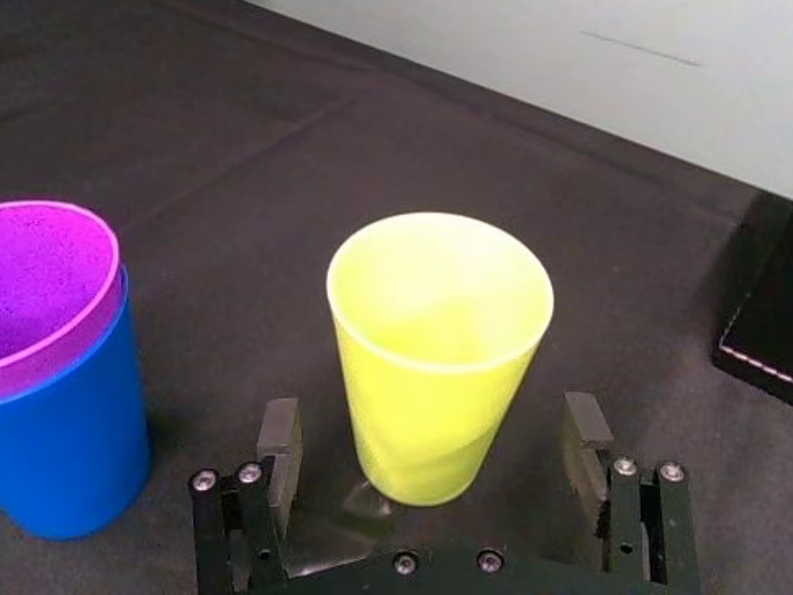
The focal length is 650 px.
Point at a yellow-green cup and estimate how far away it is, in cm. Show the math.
Pixel: (439, 299)
Edges: (425, 214), (474, 478)
Apparent span = sqrt((474 - 425)^2 + (478 - 214)^2) = 269 px
True span: about 8.8 cm
Distance = focal length * true span / apparent span = 650 * 8.8 / 269 = 21.3 cm
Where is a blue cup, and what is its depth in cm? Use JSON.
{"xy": [58, 451], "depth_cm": 16.8}
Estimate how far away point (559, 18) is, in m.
0.668
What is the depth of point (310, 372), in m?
0.257
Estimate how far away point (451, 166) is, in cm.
37.5
